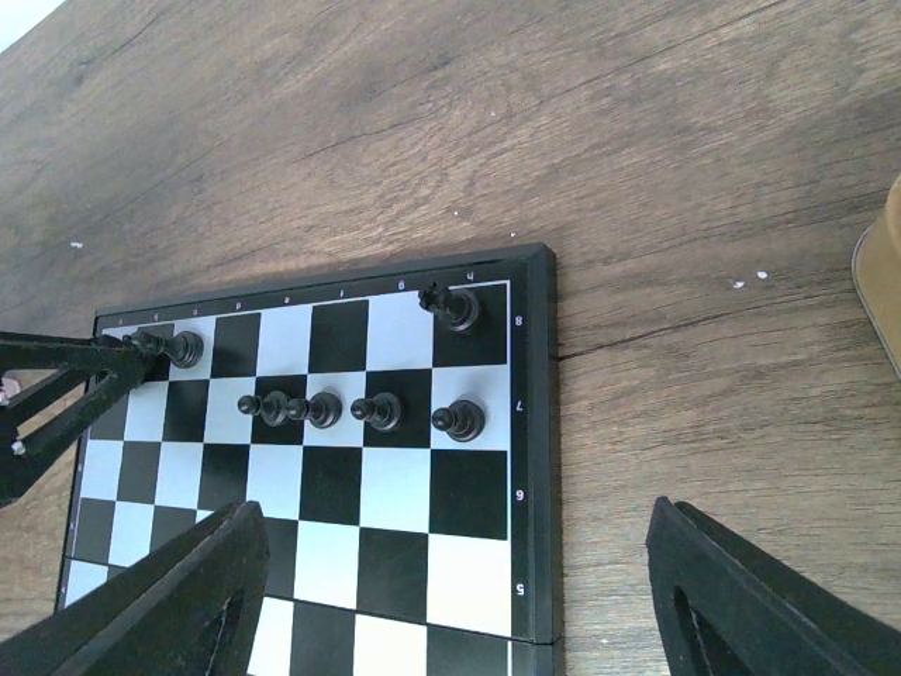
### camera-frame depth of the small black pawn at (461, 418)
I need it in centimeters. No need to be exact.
About 20 centimeters.

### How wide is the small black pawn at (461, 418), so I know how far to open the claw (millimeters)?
About 15 millimeters.

